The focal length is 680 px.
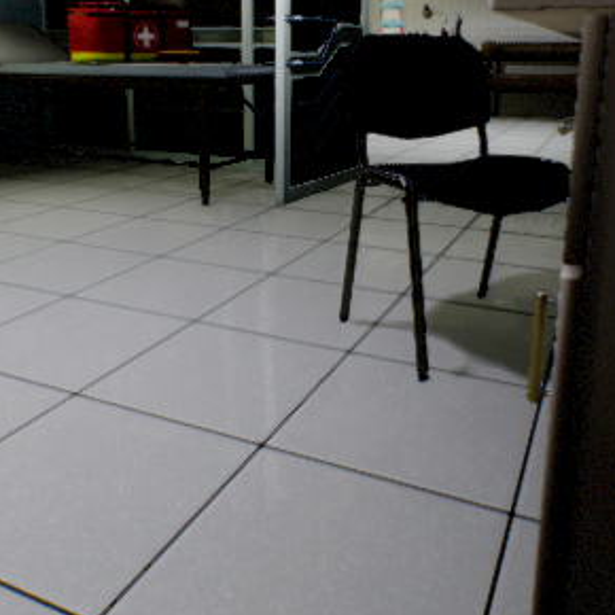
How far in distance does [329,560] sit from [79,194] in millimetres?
3164

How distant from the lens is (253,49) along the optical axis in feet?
14.1

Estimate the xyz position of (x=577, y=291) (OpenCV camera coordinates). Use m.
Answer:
(0.27, -0.02, 0.68)

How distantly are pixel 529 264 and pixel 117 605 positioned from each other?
6.66ft

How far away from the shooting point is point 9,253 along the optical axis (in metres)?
2.73

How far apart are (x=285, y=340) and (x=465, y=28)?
26.2ft

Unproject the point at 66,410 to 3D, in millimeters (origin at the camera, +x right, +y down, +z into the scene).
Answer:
(-546, 219, 1594)

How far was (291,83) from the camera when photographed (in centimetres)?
339

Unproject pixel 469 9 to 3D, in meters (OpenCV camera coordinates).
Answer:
(2.16, -3.98, 8.51)

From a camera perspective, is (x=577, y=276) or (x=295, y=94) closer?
(x=577, y=276)

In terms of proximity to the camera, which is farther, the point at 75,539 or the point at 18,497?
the point at 18,497

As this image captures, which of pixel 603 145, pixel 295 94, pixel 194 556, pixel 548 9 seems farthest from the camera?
pixel 295 94

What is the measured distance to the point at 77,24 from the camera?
3.67m

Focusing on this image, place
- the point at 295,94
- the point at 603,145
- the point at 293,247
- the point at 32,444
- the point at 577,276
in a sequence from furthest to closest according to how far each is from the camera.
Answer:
1. the point at 295,94
2. the point at 293,247
3. the point at 32,444
4. the point at 577,276
5. the point at 603,145

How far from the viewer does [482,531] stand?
124 cm

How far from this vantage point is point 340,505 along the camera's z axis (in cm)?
129

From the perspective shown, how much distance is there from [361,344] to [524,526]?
0.78 m

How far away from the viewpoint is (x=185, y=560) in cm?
116

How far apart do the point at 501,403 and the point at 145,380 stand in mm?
858

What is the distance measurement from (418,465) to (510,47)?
26.9ft

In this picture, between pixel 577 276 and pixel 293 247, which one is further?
pixel 293 247

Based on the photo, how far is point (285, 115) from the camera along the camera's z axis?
3.36 meters

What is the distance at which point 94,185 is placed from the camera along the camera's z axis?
13.3ft
